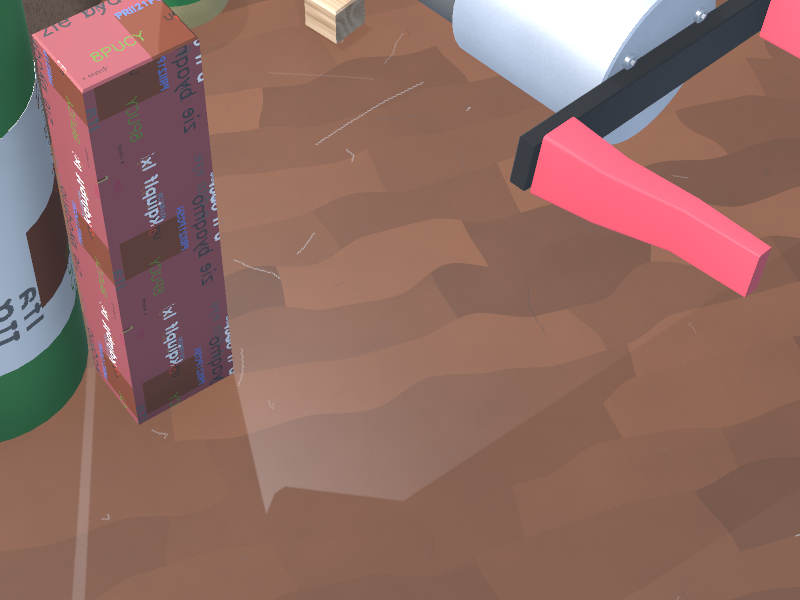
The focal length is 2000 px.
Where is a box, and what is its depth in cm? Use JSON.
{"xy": [139, 198], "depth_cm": 70.2}
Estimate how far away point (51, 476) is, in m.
0.777
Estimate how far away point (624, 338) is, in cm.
82.1
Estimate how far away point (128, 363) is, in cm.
76.1
